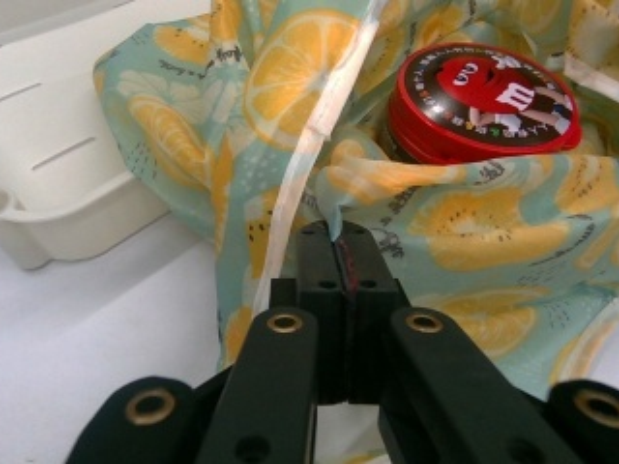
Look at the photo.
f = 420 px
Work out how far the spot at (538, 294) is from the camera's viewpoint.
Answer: Approximately 0.161m
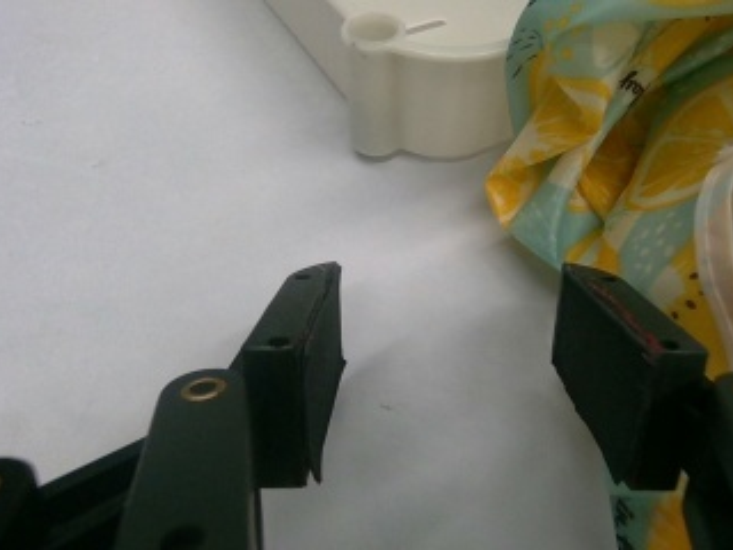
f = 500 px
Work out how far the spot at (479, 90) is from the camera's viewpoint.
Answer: Approximately 0.128m
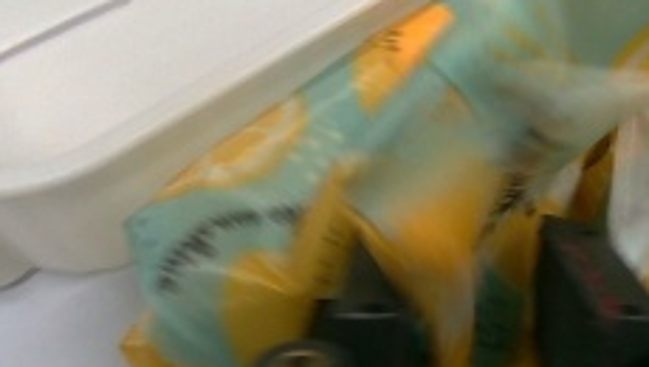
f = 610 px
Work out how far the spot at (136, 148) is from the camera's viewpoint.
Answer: Approximately 0.100m
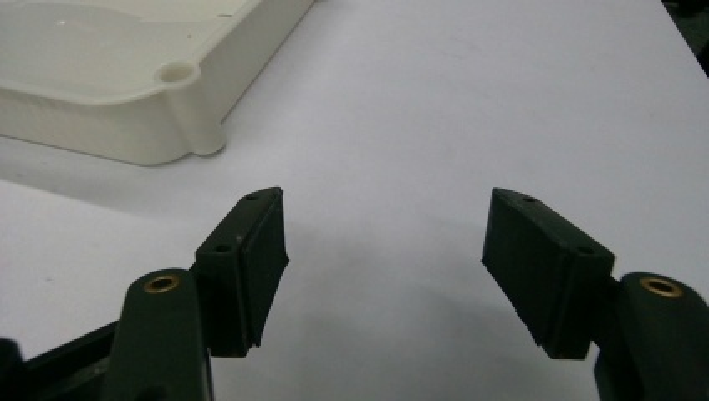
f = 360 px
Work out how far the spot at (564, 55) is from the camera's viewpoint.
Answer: Approximately 0.204m
